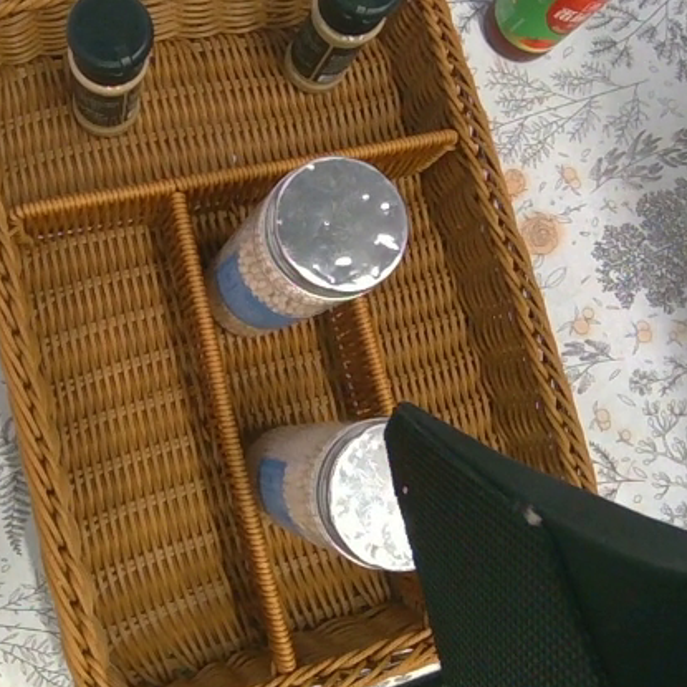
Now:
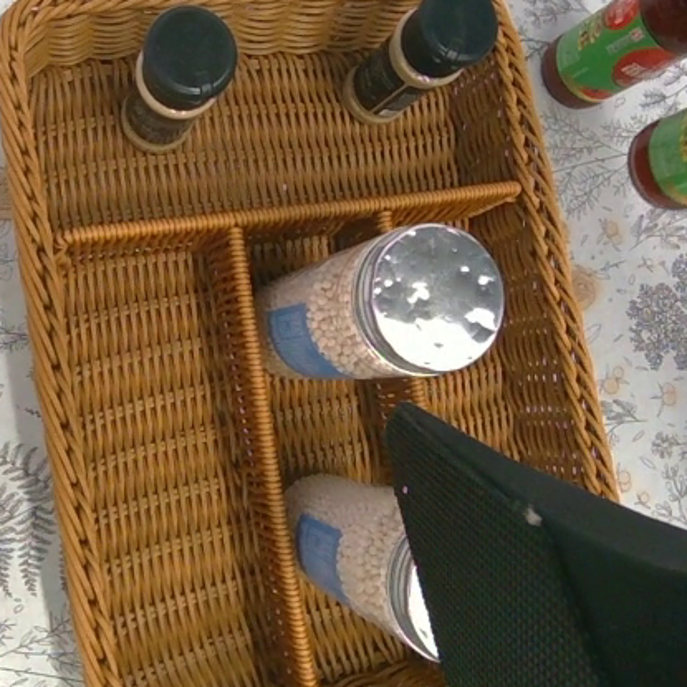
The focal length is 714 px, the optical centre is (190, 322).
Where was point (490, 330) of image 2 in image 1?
[395, 250]
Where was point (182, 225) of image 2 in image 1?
[125, 194]
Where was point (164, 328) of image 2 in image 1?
[127, 298]
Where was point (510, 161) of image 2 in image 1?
[447, 112]
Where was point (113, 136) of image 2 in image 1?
[68, 125]
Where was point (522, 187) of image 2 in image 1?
[459, 135]
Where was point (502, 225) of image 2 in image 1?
[448, 176]
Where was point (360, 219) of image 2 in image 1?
hidden
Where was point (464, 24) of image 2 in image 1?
out of view
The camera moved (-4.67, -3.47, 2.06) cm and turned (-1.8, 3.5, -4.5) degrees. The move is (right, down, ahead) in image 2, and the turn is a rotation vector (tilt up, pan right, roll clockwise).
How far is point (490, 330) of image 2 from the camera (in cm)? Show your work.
In image 1: (395, 250)
Lens distortion: small
Corrected for the turn = (395, 250) rotated by (1.8, -3.5, 4.5) degrees = (355, 243)
Shift in x = 355 − 490 = -135 px
Pixels from centre = 355 − 190 = 165 px
Depth = (focal length × move right − pixels from centre × move ahead) ÷ shift = (714 × (-4.67) − 165 × 2.06) ÷ (-135) = (-3334.38 − 339.9) ÷ (-135) = -3674.28 ÷ (-135) = 27.2 cm
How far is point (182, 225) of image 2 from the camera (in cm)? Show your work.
In image 1: (125, 194)
Lens distortion: small
Corrected for the turn = (125, 194) rotated by (1.8, -3.5, 4.5) degrees = (92, 163)
Shift in x = 92 − 182 = -90 px
Pixels from centre = 92 − 190 = -98 px
Depth = (focal length × move right − pixels from centre × move ahead) ÷ shift = (714 × (-4.67) − (-98) × 2.06) ÷ (-90) = (-3334.38 − (-201.88)) ÷ (-90) = -3132.5 ÷ (-90) = 34.8 cm
